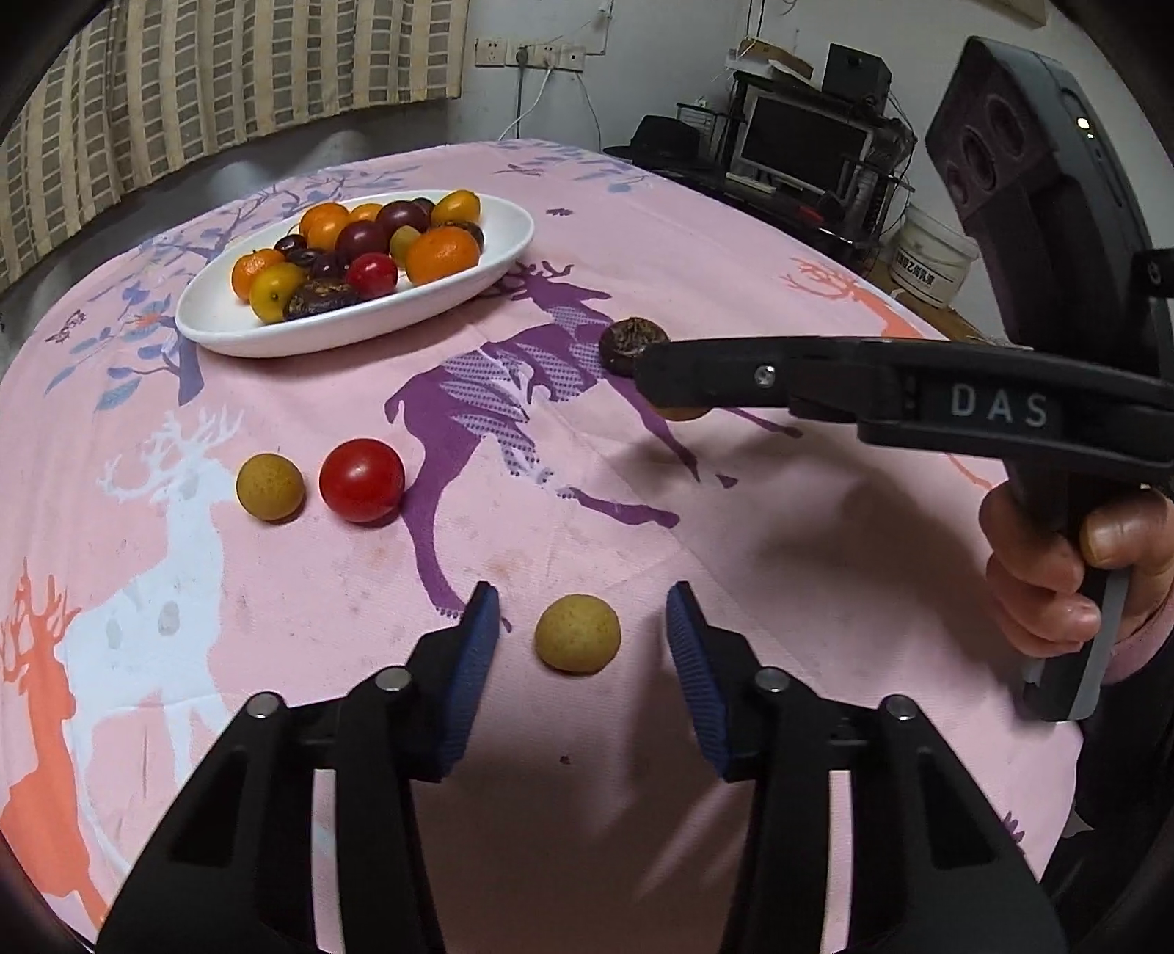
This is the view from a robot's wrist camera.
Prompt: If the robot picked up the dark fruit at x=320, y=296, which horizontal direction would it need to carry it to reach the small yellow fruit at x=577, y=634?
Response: Right

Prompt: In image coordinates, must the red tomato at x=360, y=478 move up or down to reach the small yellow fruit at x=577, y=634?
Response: Down

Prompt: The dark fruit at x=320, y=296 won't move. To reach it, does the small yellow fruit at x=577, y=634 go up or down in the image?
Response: Up

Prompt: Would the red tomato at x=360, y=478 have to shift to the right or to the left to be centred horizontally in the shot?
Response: Right

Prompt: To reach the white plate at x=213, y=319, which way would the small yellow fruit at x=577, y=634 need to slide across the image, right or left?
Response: Left

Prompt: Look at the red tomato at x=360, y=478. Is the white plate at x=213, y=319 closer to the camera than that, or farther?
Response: Farther

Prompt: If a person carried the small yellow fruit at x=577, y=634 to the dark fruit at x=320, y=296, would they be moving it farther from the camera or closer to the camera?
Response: Farther

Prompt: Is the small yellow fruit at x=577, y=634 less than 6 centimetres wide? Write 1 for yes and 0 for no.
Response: 1

